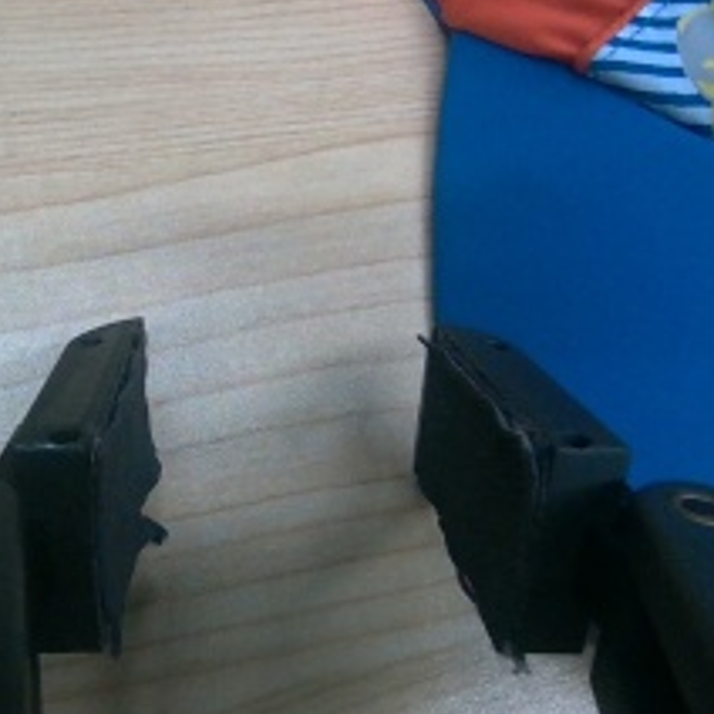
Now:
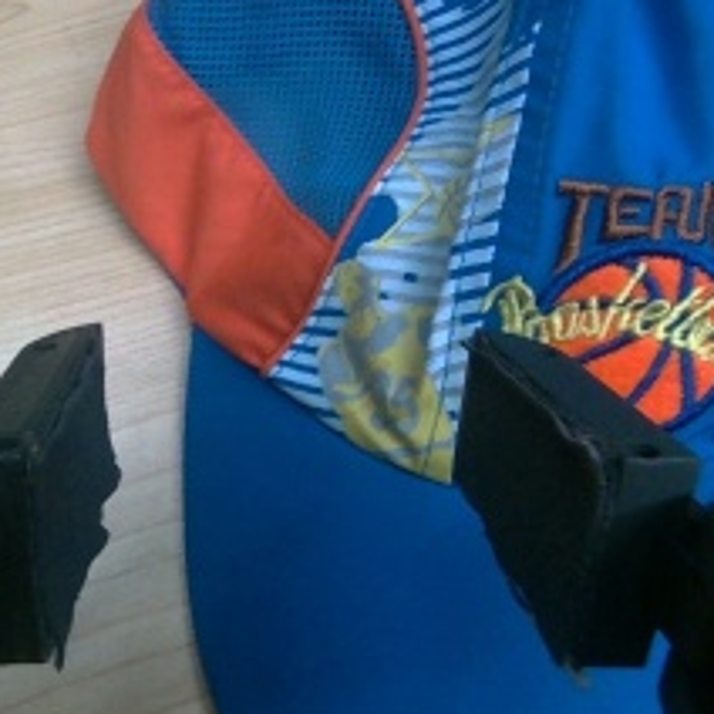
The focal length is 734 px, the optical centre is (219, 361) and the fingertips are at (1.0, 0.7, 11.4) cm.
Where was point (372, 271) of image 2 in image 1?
out of view
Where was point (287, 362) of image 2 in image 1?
[625, 40]
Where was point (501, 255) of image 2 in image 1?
out of view
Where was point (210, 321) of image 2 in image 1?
[490, 20]
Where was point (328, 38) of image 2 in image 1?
out of view
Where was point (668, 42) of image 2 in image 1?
out of view
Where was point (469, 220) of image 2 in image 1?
out of view
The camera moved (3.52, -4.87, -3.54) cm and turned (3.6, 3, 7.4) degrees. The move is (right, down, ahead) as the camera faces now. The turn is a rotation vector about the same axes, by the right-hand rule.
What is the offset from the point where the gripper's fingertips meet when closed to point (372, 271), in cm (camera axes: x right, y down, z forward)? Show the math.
In image 1: out of view, so can't triangulate
Depth ≈ 14.0 cm
Right of the camera = (x - centre x) * depth / focal length = (372 - 219) * 14.0 / 734 = 2.9 cm
Down from the camera = (y - centre y) * depth / focal length = (271 - 361) * 14.0 / 734 = -1.7 cm
From the fingertips = (right, down, depth) - fingertips = (2.9, -1.7, 14.0) - (1.0, 0.7, 11.4) = (1.9, -2.4, 2.6) cm
Between the fingers? no
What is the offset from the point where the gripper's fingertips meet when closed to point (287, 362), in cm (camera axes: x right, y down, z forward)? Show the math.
In image 1: (625, 40)
Lens distortion: small
With the camera's turn undone = (625, 40) rotated by (-3.6, -3, -7.4) degrees = (527, 56)
Disparity in y = 56 - 362 = -306 px
Pixels from centre = 56 - 361 = -305 px
Depth = (focal length * move down - pixels from centre * move ahead) / disparity = (734 * (-4.87) - (-305) * (-3.54)) / (-306) = (-3574.58 - 1079.7) / (-306) = -4654.28 / (-306) = 15.2 cm
Right of the camera = (x - centre x) * depth / focal length = (287 - 219) * 15.2 / 734 = 1.4 cm
Down from the camera = (y - centre y) * depth / focal length = (362 - 361) * 15.2 / 734 = 0.0 cm
From the fingertips = (right, down, depth) - fingertips = (1.4, 0.0, 15.2) - (1.0, 0.7, 11.4) = (0.4, -0.7, 3.8) cm
Between the fingers? no
